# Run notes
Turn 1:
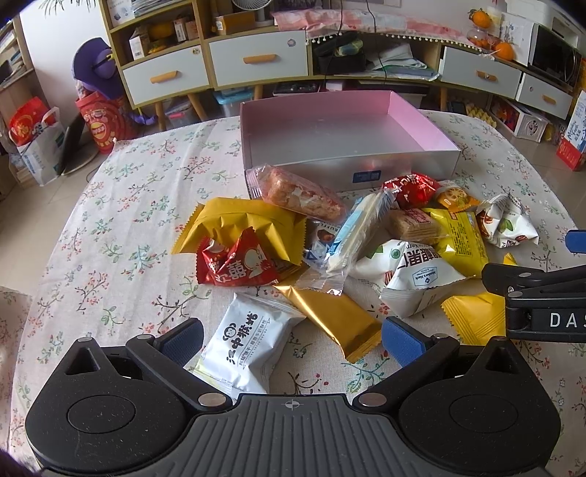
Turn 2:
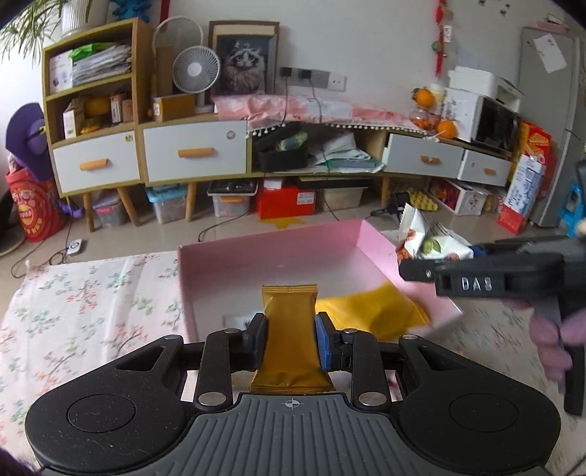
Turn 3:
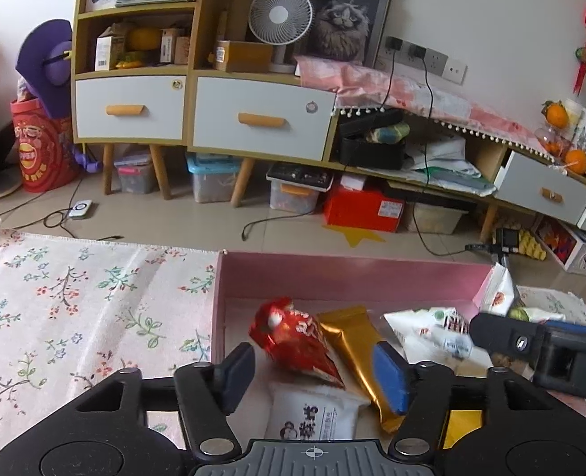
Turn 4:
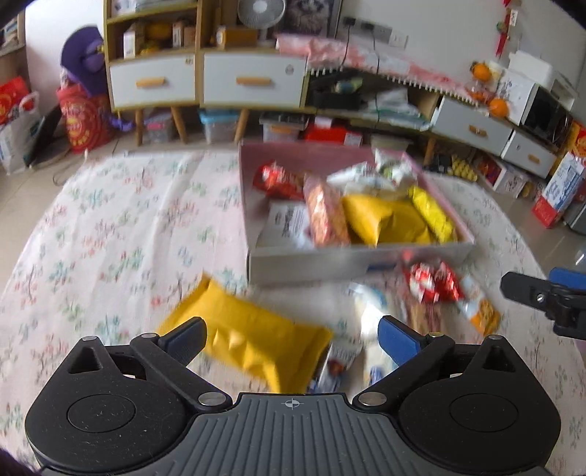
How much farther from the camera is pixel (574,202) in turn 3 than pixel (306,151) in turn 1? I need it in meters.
0.562 meters
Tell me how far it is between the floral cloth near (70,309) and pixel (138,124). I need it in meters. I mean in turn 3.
0.775 meters
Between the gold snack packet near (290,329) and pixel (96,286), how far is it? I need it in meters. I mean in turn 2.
0.304 meters
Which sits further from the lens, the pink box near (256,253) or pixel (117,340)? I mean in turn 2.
The pink box near (256,253)
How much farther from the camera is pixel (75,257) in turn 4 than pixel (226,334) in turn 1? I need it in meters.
0.046 meters
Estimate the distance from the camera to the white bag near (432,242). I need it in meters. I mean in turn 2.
0.190 meters
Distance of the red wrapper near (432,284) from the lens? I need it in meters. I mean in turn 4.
0.232 meters
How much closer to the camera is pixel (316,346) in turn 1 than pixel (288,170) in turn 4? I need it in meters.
0.173 meters
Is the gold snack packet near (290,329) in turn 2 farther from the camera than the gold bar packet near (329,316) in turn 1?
Nope
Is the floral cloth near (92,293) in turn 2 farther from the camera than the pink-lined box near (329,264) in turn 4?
Yep
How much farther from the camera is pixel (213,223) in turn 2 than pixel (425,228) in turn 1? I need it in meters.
0.827 meters
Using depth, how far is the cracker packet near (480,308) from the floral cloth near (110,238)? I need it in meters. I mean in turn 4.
0.419 meters
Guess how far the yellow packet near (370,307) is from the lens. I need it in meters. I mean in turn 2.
0.237 meters
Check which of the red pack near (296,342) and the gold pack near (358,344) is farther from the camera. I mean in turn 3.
The gold pack
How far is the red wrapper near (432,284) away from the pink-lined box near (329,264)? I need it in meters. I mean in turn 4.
0.101 meters
